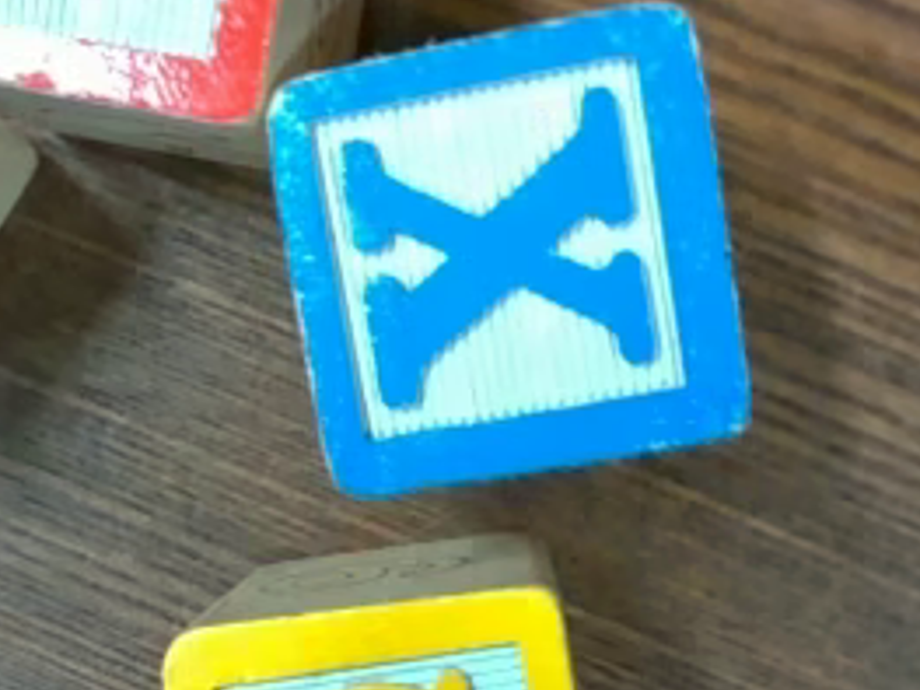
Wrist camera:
The small wooden cube at x=498, y=162 measures 1.2 in across.
The distance between the lens and the small wooden cube at x=498, y=162 is 3.1 in.
